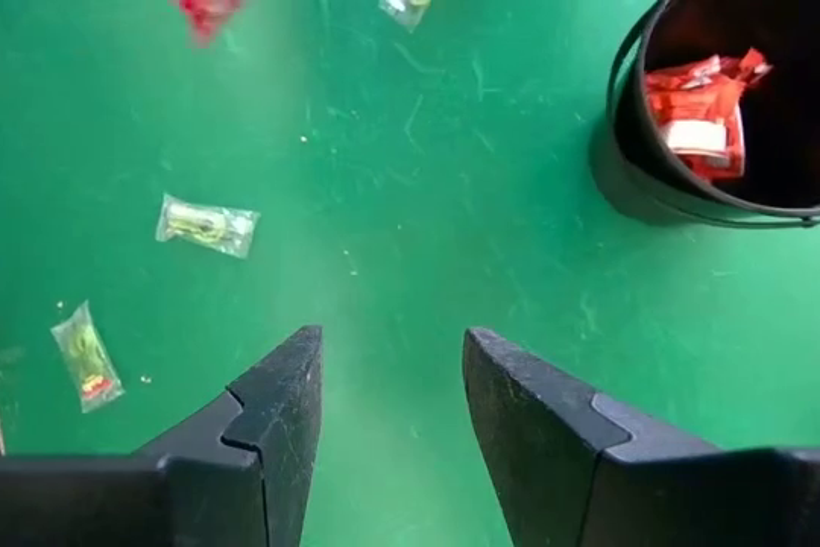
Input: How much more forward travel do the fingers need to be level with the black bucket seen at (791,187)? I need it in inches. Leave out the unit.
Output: 8.2
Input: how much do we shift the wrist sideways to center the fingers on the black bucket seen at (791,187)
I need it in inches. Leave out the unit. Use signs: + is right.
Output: 10.2
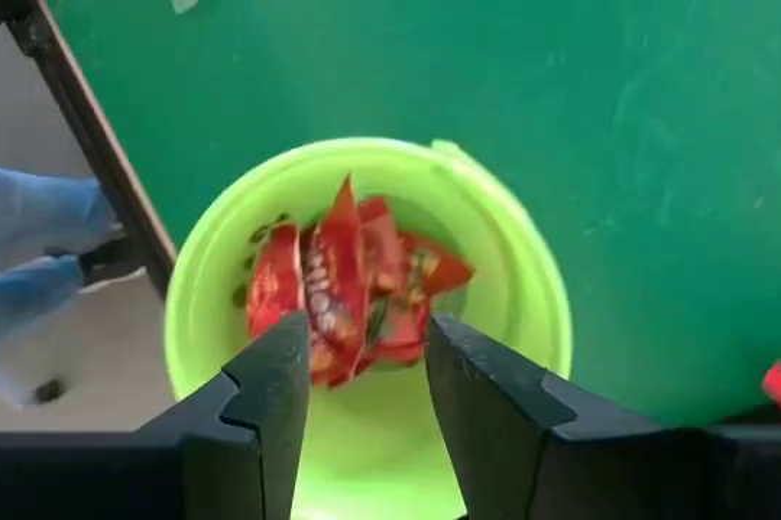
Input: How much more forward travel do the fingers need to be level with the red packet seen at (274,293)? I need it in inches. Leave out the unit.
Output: 3.9
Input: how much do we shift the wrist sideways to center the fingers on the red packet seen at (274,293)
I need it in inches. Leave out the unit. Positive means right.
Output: -1.5
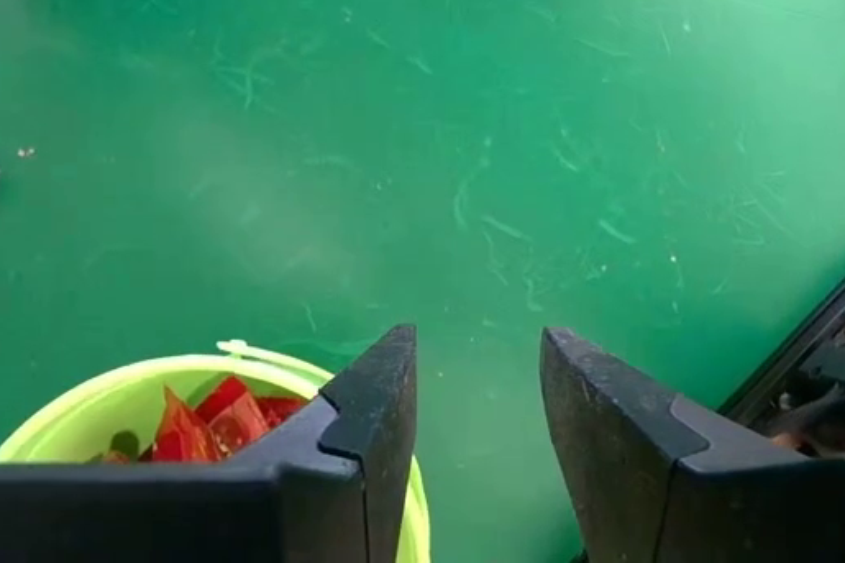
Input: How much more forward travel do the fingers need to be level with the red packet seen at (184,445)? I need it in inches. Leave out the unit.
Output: 2.9
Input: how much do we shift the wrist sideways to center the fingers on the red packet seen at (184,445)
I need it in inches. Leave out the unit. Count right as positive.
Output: -4.4
